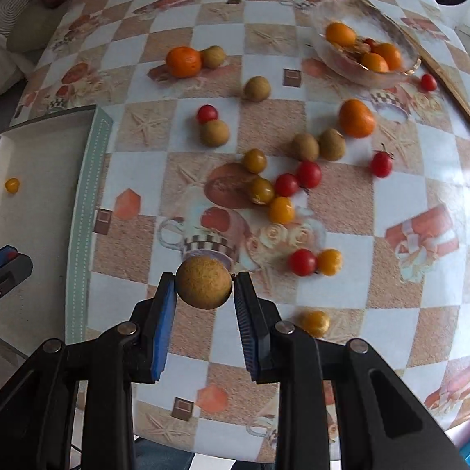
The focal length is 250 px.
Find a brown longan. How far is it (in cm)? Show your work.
Pixel: (203, 282)
Edge pixels: (175, 282), (231, 282)
Size in pixels = 231 - 175 = 56 px
Physical size ≈ 2.5 cm
Depth = focal length · physical size / size in pixels = 250 · 2.5 / 56 = 11.2 cm
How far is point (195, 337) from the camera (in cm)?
20.4
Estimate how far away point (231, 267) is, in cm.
20.9
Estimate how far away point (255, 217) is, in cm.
21.0
